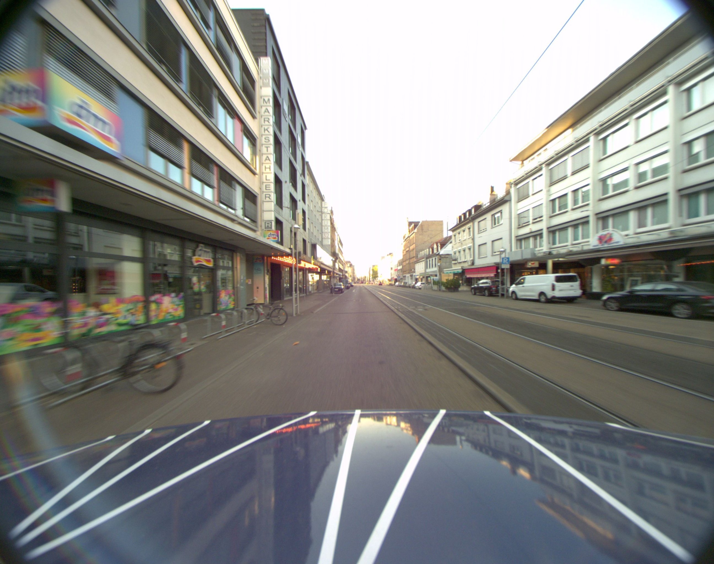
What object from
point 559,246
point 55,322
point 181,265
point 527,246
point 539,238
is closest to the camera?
point 55,322

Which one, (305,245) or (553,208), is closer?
(553,208)

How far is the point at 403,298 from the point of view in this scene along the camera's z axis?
881 inches

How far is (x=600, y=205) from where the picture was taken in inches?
687

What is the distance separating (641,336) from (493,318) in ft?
13.2

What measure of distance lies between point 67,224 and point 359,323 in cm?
851

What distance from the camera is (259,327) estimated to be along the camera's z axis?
9447mm

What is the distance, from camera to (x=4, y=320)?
466cm

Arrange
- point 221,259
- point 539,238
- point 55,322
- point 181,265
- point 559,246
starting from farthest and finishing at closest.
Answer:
point 539,238, point 559,246, point 221,259, point 181,265, point 55,322

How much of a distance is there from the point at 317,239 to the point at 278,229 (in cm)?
1814

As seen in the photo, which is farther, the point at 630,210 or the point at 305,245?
the point at 305,245

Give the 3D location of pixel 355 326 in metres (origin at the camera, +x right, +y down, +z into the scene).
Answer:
(-0.11, 1.57, 9.54)

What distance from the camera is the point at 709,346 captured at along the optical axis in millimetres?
5925

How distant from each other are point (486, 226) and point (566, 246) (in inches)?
518

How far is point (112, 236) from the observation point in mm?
6683

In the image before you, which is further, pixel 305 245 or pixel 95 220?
pixel 305 245

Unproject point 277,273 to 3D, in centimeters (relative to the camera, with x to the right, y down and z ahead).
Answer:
(-675, -93, 2091)

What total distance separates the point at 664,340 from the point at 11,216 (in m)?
14.0

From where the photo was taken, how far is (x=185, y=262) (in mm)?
10007

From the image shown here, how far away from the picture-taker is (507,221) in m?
27.8

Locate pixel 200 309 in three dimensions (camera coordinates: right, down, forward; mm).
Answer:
(-6783, 1062, 10742)

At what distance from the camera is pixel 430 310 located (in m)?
13.3

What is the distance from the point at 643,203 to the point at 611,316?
340 inches
